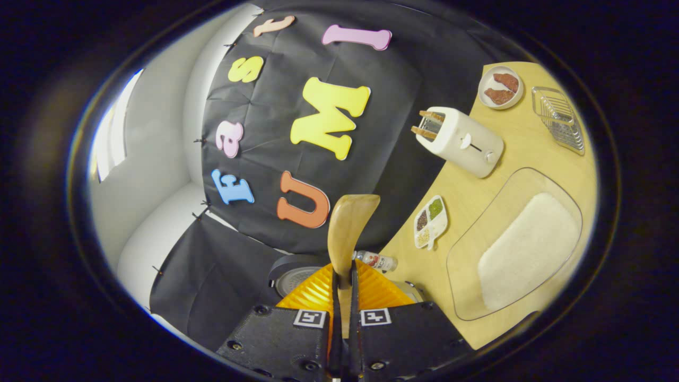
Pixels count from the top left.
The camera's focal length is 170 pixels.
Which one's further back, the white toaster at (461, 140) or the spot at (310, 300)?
white toaster at (461, 140)
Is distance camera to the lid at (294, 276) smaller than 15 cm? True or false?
False
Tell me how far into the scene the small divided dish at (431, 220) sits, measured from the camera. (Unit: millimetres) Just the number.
525
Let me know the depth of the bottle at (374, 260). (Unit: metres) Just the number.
0.619
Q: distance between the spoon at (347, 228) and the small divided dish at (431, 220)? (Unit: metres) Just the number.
0.518
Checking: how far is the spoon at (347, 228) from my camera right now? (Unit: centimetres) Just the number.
11.4
